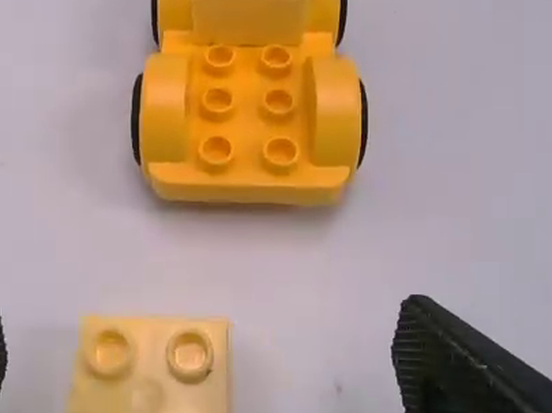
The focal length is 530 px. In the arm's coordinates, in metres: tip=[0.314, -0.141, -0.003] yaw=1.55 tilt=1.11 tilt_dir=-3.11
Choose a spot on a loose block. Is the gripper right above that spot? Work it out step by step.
Loose block: pixel (147, 397)
Where the gripper would land: (207, 351)
Gap right in the picture ≈ -0.012 m
Gap up in the picture ≈ -0.008 m
Picture right, in the arm's axes = (cos(yaw), sin(yaw)) = (cos(1.55), sin(1.55)) = (0.021, 1.000)
Picture up, in the arm's axes = (-sin(yaw), cos(yaw)) = (-1.000, 0.021)
Move = gap right * picture right + gap up * picture up = -0.012 * (0.021, 1.000) + (-0.008) * (-1.000, 0.021) = (0.008, -0.012) m
Goal = tip + move = (0.314, -0.141) + (0.008, -0.012) = (0.322, -0.153) m
Length of the move = sqrt(0.008^2 + (-0.012)^2) = 0.014 m
Lined up (within 0.02 m)? 0.014 < 0.02, so yes
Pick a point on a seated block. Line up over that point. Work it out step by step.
Seated block: pixel (251, 8)
Where the gripper would land: (207, 351)
Gap right in the picture ≈ 0.013 m
Gap up in the picture ≈ 0.086 m
Picture right, in the arm's axes = (cos(yaw), sin(yaw)) = (cos(1.55), sin(1.55)) = (0.021, 1.000)
Picture up, in the arm's axes = (-sin(yaw), cos(yaw)) = (-1.000, 0.021)
Move = gap right * picture right + gap up * picture up = 0.013 * (0.021, 1.000) + 0.086 * (-1.000, 0.021) = (-0.086, 0.015) m
Goal = tip + move = (0.314, -0.141) + (-0.086, 0.015) = (0.228, -0.126) m
Length of the move = sqrt((-0.086)^2 + 0.015^2) = 0.087 m
Lined up to begin with (within 0.02 m)? 0.087 >= 0.02, so no
